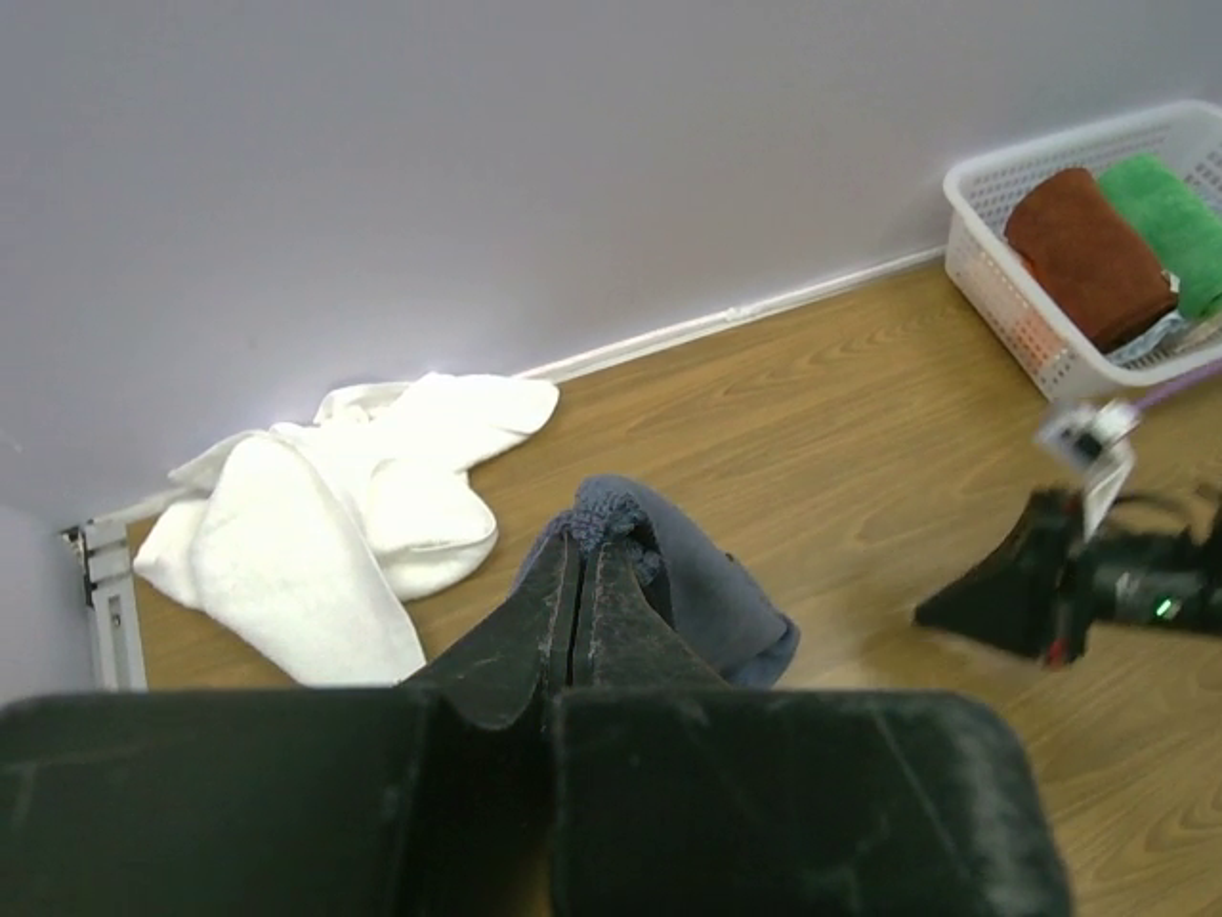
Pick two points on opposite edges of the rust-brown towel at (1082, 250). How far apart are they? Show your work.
Actual size ~ 15.4 cm
Edges: (1033, 189), (1146, 329)
Size in pixels = sqrt((1146 - 1033)**2 + (329 - 189)**2) = 180 px
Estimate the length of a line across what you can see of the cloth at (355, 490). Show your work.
Actual size ~ 19.4 cm
Edges: (258, 432), (477, 564)
Size in pixels = sqrt((477 - 258)**2 + (564 - 432)**2) = 256 px
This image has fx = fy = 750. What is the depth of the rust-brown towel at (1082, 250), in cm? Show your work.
Distance from the camera = focal length * actual size / size in pixels = 750 * 15.4 / 180 = 64.2 cm
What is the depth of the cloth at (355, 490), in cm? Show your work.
Distance from the camera = focal length * actual size / size in pixels = 750 * 19.4 / 256 = 56.8 cm
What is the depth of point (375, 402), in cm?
61.7
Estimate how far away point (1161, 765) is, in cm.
54.2
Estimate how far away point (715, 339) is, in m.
0.71
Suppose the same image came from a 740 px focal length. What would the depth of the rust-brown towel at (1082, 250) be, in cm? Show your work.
Distance from the camera = focal length * actual size / size in pixels = 740 * 15.4 / 180 = 63.3 cm
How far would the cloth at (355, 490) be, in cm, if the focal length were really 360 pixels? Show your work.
Distance from the camera = focal length * actual size / size in pixels = 360 * 19.4 / 256 = 27.3 cm
